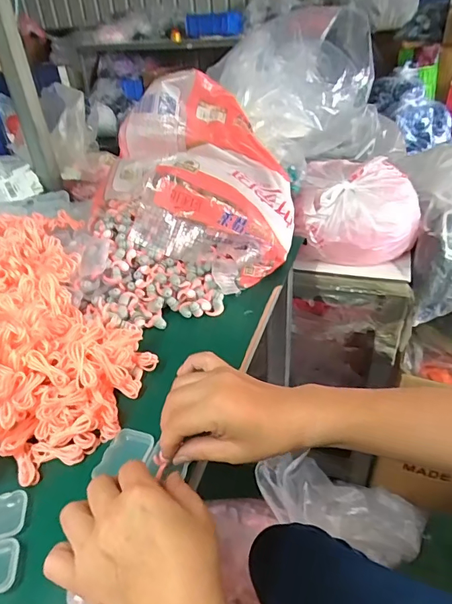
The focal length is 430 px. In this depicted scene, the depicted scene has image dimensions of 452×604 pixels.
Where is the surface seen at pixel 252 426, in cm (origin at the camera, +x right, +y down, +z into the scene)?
(1.9, 9.1, 31.5)

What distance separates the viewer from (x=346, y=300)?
29.79 inches

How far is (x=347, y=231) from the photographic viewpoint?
2.298 feet

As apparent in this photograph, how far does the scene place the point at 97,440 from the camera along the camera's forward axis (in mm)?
386

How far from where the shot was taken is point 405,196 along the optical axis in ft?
2.34

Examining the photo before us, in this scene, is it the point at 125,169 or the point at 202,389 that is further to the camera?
the point at 125,169

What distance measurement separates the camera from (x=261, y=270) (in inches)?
22.94

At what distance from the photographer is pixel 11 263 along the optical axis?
0.50 metres

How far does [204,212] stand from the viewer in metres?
0.56

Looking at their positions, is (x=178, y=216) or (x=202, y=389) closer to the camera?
(x=202, y=389)

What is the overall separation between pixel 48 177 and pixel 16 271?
36.2 centimetres

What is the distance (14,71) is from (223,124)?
13.68 inches

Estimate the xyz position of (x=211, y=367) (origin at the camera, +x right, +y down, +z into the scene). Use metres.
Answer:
(-0.013, 0.057, 0.378)

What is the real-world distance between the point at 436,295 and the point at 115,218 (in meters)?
0.51

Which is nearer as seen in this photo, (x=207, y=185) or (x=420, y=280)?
(x=207, y=185)

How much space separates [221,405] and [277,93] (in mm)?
768

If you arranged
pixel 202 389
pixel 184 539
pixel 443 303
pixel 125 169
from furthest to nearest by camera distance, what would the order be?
1. pixel 443 303
2. pixel 125 169
3. pixel 202 389
4. pixel 184 539

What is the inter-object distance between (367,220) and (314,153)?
0.35m

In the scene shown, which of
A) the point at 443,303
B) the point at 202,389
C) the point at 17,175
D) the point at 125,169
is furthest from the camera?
the point at 17,175

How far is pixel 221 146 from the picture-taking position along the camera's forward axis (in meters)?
0.65

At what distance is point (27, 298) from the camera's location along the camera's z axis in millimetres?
475

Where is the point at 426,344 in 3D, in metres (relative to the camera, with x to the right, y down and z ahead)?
(0.394, 0.083, 0.857)

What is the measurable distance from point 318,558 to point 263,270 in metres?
0.35
